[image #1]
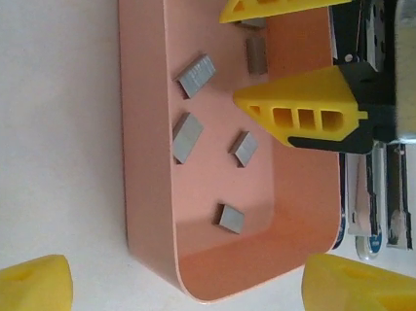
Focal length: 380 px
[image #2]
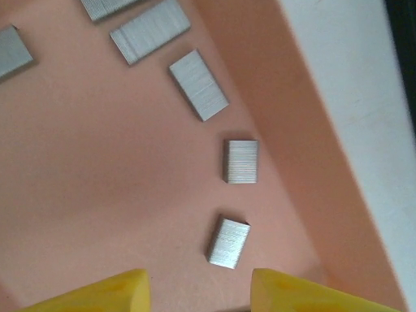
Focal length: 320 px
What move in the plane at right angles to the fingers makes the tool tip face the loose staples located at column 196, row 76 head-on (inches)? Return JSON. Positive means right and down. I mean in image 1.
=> {"right_in": 0.2, "down_in": -0.3}
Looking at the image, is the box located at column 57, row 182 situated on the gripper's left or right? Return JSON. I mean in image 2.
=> {"value": "left"}
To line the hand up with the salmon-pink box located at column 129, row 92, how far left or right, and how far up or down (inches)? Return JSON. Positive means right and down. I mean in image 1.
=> {"right_in": -1.0, "down_in": -0.5}
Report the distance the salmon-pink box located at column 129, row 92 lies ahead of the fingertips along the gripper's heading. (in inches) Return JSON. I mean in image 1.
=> {"value_in": 3.6}
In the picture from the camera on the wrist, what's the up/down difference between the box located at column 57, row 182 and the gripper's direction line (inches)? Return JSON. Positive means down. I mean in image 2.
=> {"down_in": -0.6}
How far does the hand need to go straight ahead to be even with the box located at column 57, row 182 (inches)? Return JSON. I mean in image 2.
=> {"value_in": 1.3}
